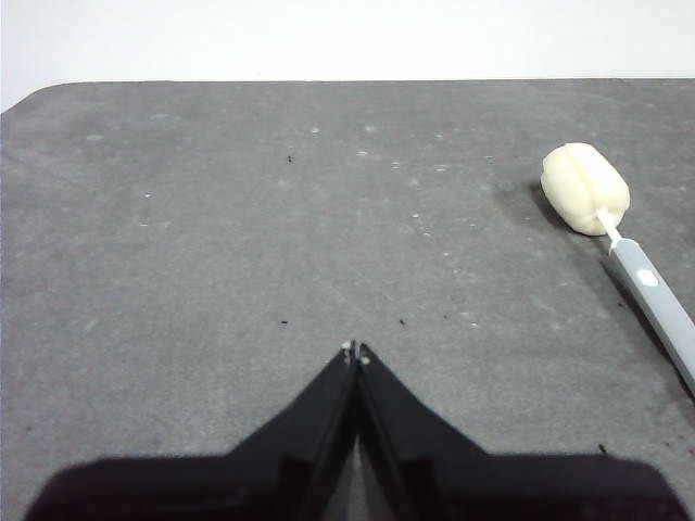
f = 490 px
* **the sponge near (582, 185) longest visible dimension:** 78 mm.
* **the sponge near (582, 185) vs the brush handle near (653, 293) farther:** The sponge.
